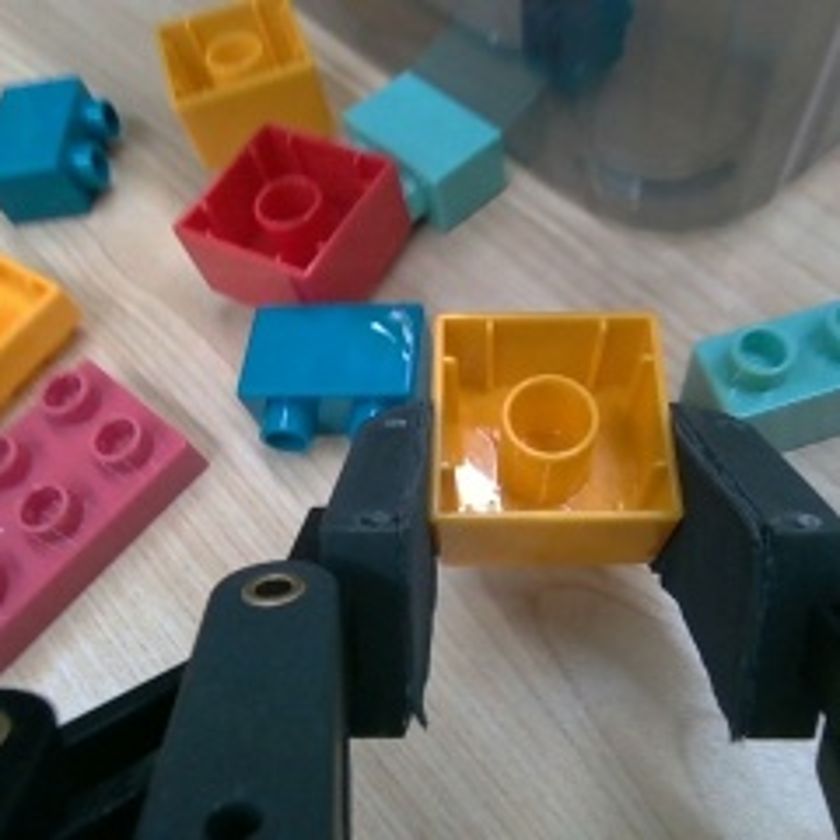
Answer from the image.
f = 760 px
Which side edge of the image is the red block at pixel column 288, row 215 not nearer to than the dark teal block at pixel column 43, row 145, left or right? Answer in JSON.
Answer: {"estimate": "left"}
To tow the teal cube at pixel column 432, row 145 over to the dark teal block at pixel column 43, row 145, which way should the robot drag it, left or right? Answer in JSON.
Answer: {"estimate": "left"}
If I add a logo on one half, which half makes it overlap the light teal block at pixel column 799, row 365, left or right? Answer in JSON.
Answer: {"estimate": "right"}
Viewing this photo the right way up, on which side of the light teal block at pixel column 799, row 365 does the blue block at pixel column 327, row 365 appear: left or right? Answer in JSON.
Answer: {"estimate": "left"}
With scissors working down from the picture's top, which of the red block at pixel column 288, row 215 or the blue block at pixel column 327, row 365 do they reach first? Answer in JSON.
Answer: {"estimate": "the red block"}
